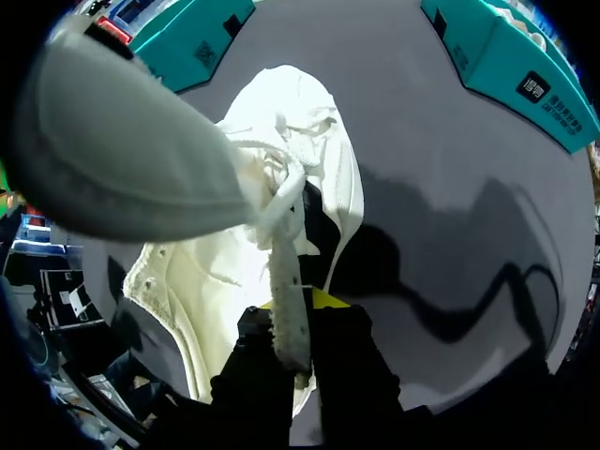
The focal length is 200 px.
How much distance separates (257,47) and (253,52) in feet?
0.04

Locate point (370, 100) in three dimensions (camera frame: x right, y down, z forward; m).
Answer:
(0.076, -0.132, 0.192)

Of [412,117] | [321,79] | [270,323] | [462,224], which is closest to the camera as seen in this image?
[270,323]

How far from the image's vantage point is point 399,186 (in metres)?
0.18

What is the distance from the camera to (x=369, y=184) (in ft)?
0.61

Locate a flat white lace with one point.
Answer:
(286, 300)

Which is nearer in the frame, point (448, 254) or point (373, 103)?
point (448, 254)

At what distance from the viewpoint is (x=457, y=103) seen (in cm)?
16.6

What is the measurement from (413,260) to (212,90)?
36.4cm

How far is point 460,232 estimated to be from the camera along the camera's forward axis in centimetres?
15.7

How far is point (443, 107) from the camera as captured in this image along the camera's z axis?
170mm

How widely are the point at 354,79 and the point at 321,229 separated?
0.19m

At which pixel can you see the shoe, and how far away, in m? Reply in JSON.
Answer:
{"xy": [217, 282], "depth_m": 0.153}

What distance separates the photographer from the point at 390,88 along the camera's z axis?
18.8cm

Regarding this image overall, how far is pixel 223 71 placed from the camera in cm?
25.3

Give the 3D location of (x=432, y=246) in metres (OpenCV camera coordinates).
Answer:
(0.126, 0.030, 0.164)

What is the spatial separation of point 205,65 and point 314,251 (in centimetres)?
33.7

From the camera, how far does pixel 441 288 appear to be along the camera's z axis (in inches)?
6.15

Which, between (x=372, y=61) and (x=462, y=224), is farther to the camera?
(x=372, y=61)
